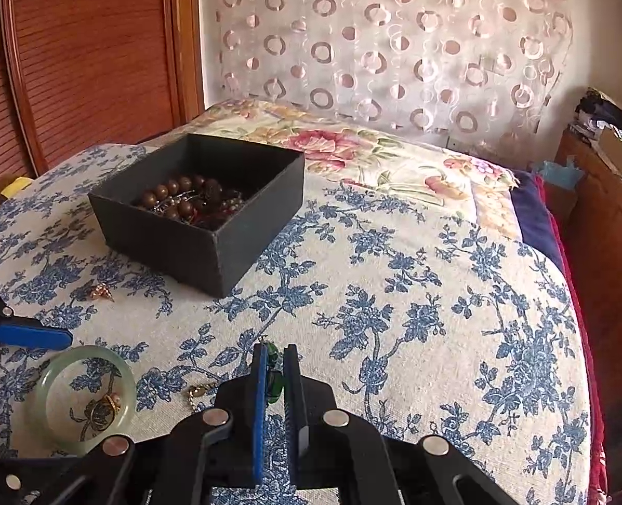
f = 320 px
- how far away is the curtain at (381, 30) from the camera in this shot
(A) 1545 millimeters (B) 813 millimeters
- A
- what is distance of the spot at pixel (522, 135) to the camera
(A) 565 millimeters (B) 797 millimeters (C) 1125 millimeters (D) 1587 millimeters
- D
- what's the real distance the curtain at (381, 30) to the spot at pixel (478, 298)
(A) 1923 millimeters (B) 1275 millimeters
- A
- Does the spot at pixel (335, 183) or the spot at pixel (317, 32) sit farther from the camera?
(A) the spot at pixel (317, 32) (B) the spot at pixel (335, 183)
- A
- Which is the closer of the two, the spot at pixel (478, 298) or the spot at pixel (209, 32)?
(A) the spot at pixel (478, 298) (B) the spot at pixel (209, 32)
- A
- The spot at pixel (250, 295) — depth?
(A) 103 millimeters (B) 212 millimeters
- B
- What depth does the camera see the spot at pixel (272, 336) at?
(A) 189 millimeters (B) 412 millimeters
- A
